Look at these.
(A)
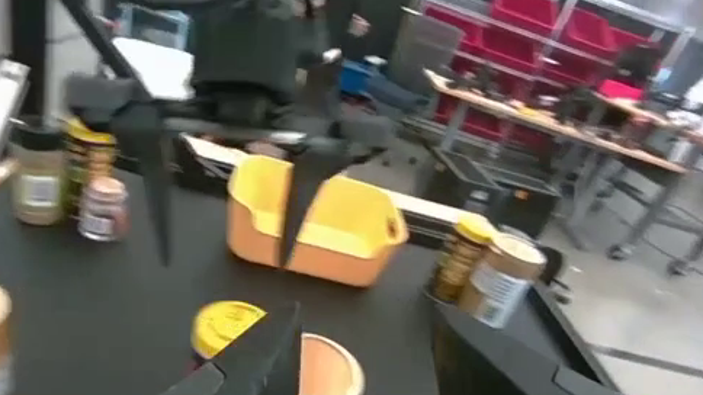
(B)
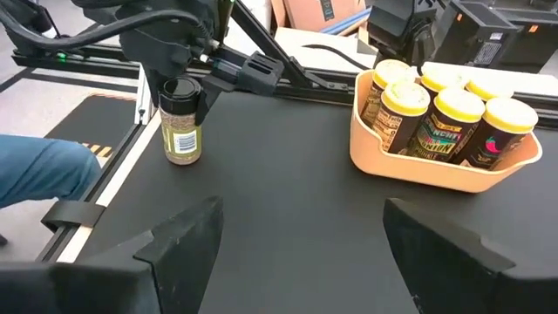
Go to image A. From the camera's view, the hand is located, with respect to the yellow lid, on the right.
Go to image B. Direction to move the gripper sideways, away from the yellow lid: left.
